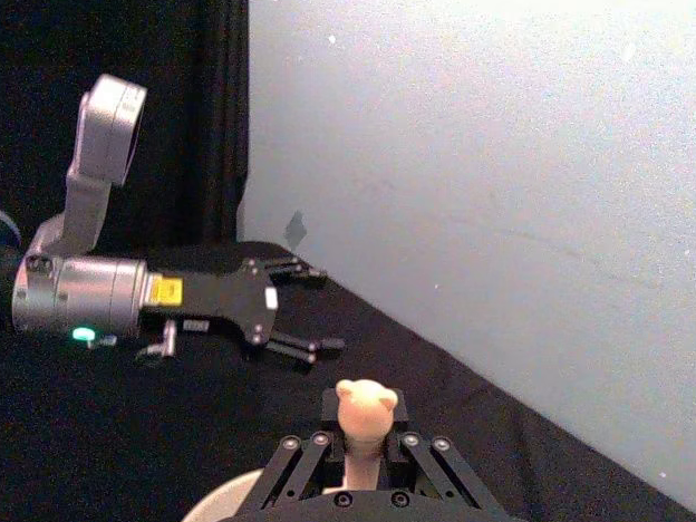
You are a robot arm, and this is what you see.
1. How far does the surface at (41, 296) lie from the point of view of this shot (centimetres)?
27 cm
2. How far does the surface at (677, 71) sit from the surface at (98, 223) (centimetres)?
44 cm
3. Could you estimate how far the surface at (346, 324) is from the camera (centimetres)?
60 cm
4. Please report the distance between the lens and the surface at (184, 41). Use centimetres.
83 cm
